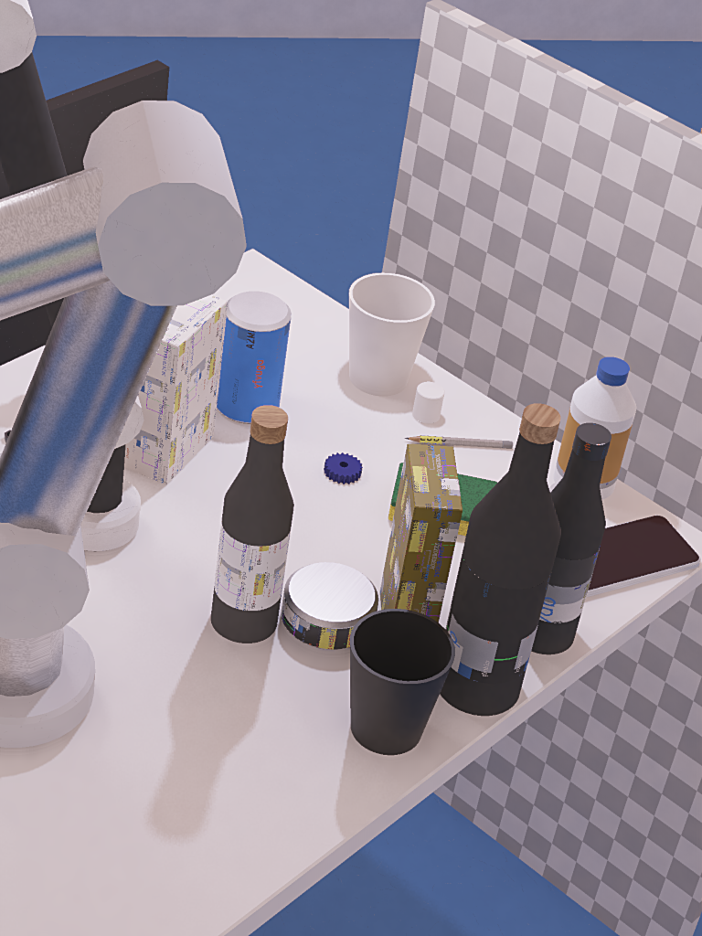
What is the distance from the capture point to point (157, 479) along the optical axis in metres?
1.870

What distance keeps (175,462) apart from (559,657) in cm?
41.3

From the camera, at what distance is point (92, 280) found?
1.339 metres

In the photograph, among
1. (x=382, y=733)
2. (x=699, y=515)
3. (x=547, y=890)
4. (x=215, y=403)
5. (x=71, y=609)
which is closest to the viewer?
(x=71, y=609)

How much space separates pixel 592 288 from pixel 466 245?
187 mm

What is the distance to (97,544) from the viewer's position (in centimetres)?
177.4

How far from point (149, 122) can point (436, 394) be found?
69.9 cm

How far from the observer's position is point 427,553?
5.412ft

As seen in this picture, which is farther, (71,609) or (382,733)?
(382,733)

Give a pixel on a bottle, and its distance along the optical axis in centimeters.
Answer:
(254,536), 163.8 centimeters

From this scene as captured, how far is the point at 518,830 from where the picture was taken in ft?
9.001

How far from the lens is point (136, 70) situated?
2.184m

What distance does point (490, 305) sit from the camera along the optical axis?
7.765ft

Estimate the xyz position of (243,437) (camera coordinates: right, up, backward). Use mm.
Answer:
(-107, 31, -1943)

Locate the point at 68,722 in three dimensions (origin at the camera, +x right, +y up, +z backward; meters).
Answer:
(-0.232, -0.209, -1.596)

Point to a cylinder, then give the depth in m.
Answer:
(428, 402), 1.981 m

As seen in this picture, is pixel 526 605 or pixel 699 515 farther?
pixel 699 515

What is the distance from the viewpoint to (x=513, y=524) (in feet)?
5.125

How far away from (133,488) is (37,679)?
0.276 meters
